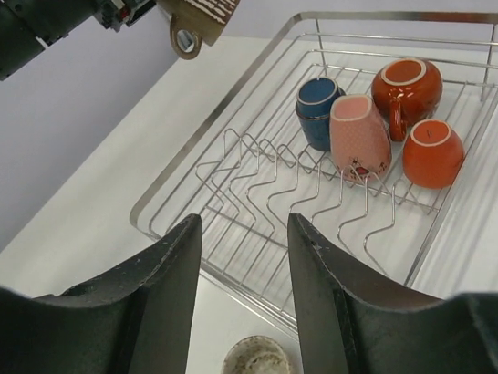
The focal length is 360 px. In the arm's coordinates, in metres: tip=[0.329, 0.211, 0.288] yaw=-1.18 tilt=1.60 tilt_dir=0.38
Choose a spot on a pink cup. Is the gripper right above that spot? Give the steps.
Pink cup: at (359, 138)
Spot straight below the gripper: (351, 370)
Error right in the picture ≈ 0.061 m
Error up in the picture ≈ 0.195 m
Picture right, in the arm's axes = (cos(yaw), sin(yaw)) = (cos(-1.18), sin(-1.18)) = (0.381, -0.925)
Picture up, in the arm's axes = (-sin(yaw), cos(yaw)) = (0.925, 0.381)
Move = error right × picture right + error up × picture up = 0.061 × (0.381, -0.925) + 0.195 × (0.925, 0.381) = (0.204, 0.018) m
Goal = tip + move = (0.329, 0.211) + (0.204, 0.018) = (0.533, 0.229) m
Distance to move = √(0.204² + 0.018²) = 0.205 m
Lined up (within 0.02 m)? 0.205 ≥ 0.02, so no
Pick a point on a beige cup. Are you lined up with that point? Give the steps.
Beige cup: at (202, 1)
Spot straight below the gripper: (351, 370)
Error right in the picture ≈ -0.045 m
Error up in the picture ≈ 0.250 m
Picture right, in the arm's axes = (cos(yaw), sin(yaw)) = (cos(-1.18), sin(-1.18)) = (0.381, -0.925)
Picture up, in the arm's axes = (-sin(yaw), cos(yaw)) = (0.925, 0.381)
Move = error right × picture right + error up × picture up = -0.045 × (0.381, -0.925) + 0.250 × (0.925, 0.381) = (0.214, 0.137) m
Goal = tip + move = (0.329, 0.211) + (0.214, 0.137) = (0.543, 0.348) m
Distance to move = √(0.214² + 0.137²) = 0.254 m
Lined up (within 0.02 m)? 0.254 ≥ 0.02, so no
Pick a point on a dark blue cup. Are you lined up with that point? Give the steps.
Dark blue cup: at (315, 128)
Spot straight below the gripper: (351, 370)
Error right in the picture ≈ 0.014 m (measured in the arm's xy plane; from this camera angle, the point appears left of the landing spot)
Error up in the picture ≈ 0.253 m
Picture right, in the arm's axes = (cos(yaw), sin(yaw)) = (cos(-1.18), sin(-1.18)) = (0.381, -0.925)
Picture up, in the arm's axes = (-sin(yaw), cos(yaw)) = (0.925, 0.381)
Move = error right × picture right + error up × picture up = 0.014 × (0.381, -0.925) + 0.253 × (0.925, 0.381) = (0.239, 0.083) m
Goal = tip + move = (0.329, 0.211) + (0.239, 0.083) = (0.568, 0.294) m
Distance to move = √(0.239² + 0.083²) = 0.253 m
Lined up (within 0.02 m)? 0.253 ≥ 0.02, so no
